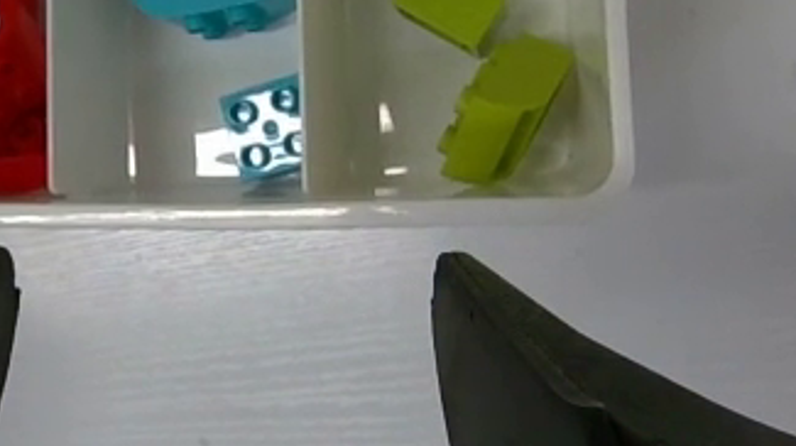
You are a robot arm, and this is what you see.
Input: From the camera's view, which way would the green brick at pixel (510, 96) have to be slid to move it away from the gripper, left or right?
Output: right
Input: Which of left or right would make the claim 'the green brick at pixel (510, 96) isn't on the gripper's ___' the truth, judging by the camera view?
Output: left
